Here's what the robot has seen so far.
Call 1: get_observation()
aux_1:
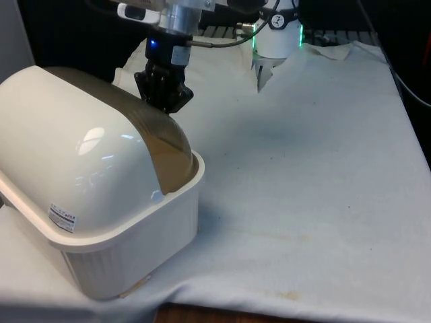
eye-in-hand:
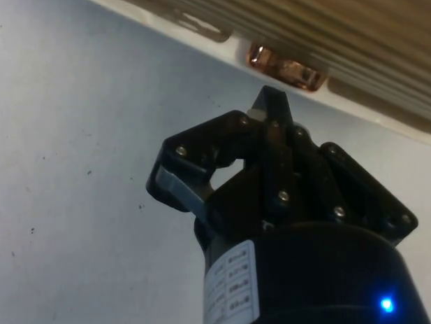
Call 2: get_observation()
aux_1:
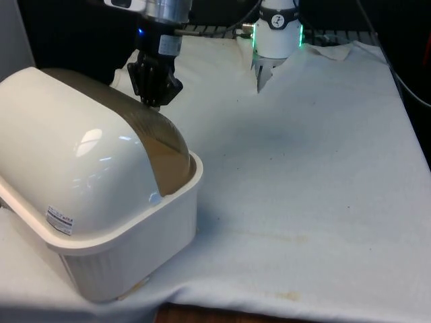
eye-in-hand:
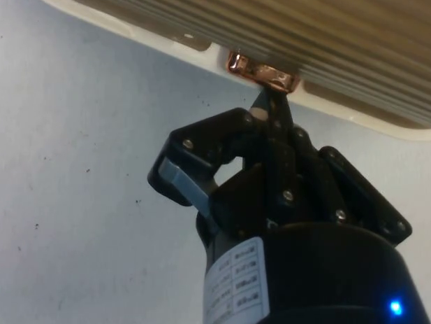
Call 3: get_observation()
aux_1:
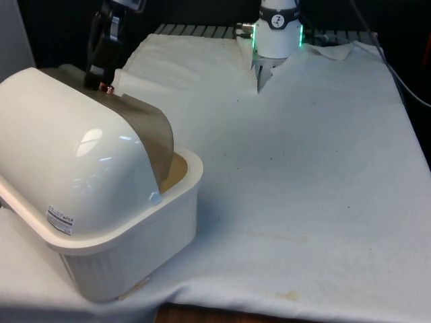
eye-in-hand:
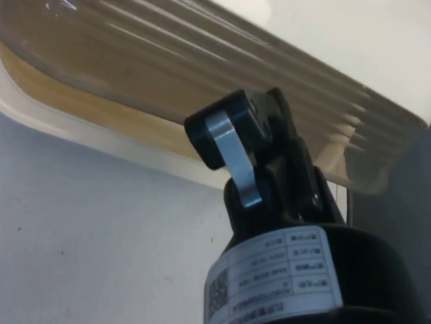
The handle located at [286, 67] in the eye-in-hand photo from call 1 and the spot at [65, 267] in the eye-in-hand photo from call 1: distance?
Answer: 31 cm
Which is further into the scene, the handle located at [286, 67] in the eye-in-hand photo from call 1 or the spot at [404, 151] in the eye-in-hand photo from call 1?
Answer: The spot at [404, 151] in the eye-in-hand photo from call 1
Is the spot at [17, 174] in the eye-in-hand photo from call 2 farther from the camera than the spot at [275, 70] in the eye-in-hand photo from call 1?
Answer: Yes
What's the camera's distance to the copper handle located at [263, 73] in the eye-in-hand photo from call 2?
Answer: 25 cm
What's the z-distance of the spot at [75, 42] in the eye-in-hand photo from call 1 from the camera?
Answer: 35 cm
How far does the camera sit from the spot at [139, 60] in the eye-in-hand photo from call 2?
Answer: 38 cm
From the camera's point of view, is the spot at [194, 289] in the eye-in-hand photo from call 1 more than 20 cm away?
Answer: Yes
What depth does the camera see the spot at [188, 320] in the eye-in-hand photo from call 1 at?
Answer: 48 cm
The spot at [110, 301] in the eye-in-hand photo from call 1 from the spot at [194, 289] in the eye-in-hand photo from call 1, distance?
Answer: 9 cm
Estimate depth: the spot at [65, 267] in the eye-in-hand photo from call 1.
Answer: 42 cm
